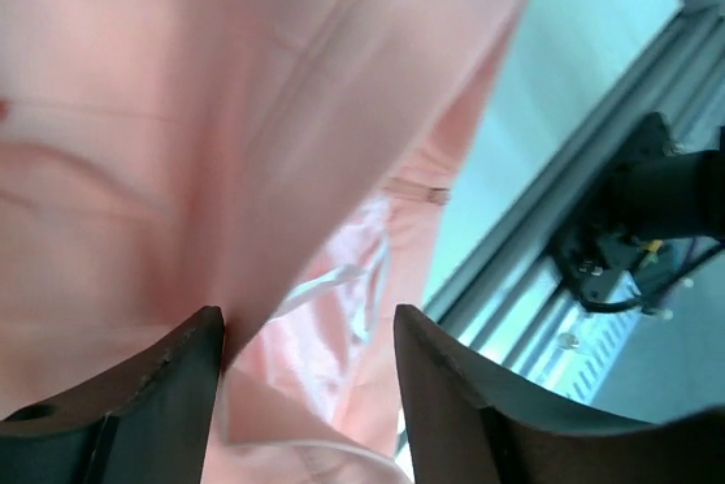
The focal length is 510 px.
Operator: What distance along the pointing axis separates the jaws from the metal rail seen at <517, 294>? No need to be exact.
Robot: It's 12cm.
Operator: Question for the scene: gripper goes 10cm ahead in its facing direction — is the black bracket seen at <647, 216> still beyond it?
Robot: yes
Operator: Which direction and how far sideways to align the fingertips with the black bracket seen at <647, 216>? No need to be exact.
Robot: 25cm right.
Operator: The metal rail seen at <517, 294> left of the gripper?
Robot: no
